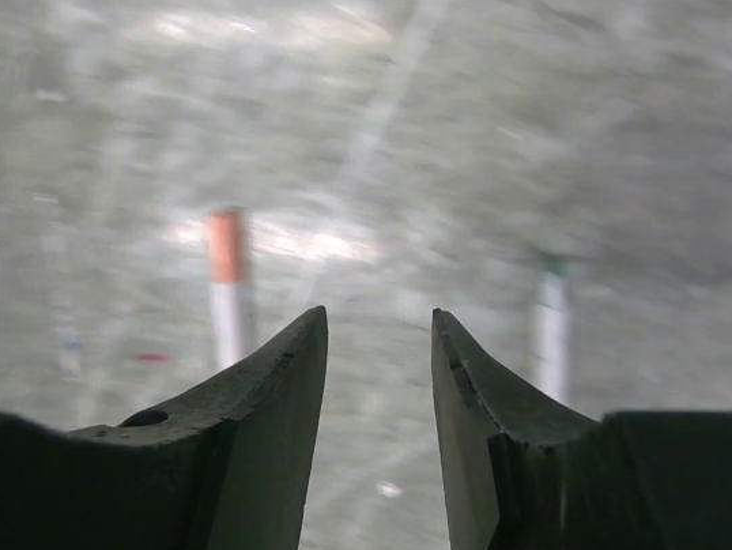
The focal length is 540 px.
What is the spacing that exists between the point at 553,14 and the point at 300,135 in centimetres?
11.0

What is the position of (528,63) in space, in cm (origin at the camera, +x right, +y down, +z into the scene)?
(6.2, -8.1, 19.7)

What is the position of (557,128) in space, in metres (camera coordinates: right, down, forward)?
(0.074, -0.057, 0.202)

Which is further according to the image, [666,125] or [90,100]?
[90,100]

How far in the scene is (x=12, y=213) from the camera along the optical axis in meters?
0.27

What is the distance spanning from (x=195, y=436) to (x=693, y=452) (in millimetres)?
53

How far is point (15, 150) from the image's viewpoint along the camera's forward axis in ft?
0.84

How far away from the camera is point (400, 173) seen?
22.1cm

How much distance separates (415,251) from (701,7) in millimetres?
139

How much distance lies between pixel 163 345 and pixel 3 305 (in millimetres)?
91

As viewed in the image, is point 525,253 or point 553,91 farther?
point 525,253

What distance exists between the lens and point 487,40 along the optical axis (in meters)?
0.20

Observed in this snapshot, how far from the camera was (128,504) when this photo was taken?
52 mm

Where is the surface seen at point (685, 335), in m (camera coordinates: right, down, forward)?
(0.134, 0.026, 0.217)

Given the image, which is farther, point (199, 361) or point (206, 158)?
point (199, 361)

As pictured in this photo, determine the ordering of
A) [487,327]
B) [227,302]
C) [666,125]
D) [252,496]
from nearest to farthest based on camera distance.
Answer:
[252,496] → [666,125] → [487,327] → [227,302]

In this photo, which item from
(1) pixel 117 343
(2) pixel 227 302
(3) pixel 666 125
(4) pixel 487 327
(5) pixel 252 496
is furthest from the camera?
(1) pixel 117 343

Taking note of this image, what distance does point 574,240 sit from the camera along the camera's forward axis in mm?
214

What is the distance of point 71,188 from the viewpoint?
0.26m

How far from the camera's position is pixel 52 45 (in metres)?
0.24

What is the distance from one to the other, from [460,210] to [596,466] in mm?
190

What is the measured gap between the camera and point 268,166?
9.12 inches

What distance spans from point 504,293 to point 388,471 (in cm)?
11.0
